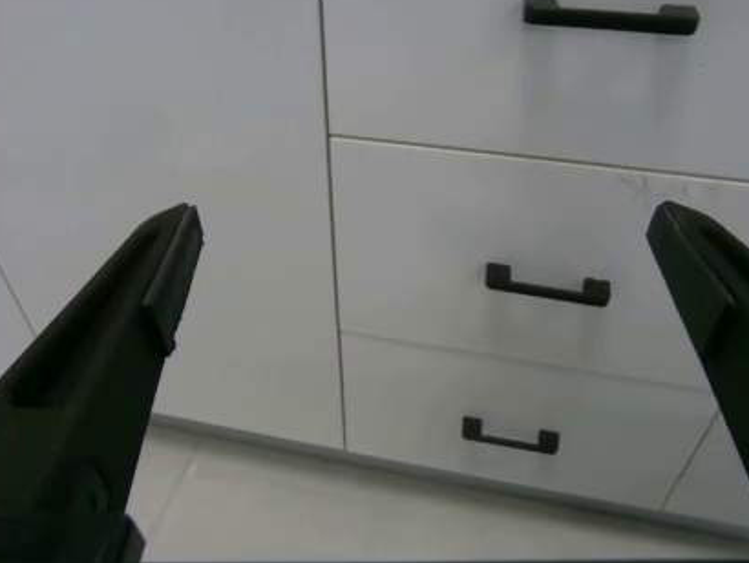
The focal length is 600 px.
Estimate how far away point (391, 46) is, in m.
0.414
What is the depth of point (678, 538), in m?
0.710
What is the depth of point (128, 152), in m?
0.511
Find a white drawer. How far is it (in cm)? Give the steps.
Pixel: (629, 424)
Endpoints: (345, 395), (691, 453)
Size in pixels = sqrt((691 - 345)**2 + (453 - 395)**2) = 351 px
Real size ~ 36.0 cm
Depth = focal length * real size / size in pixels = 600 * 36.0 / 351 = 61.5 cm
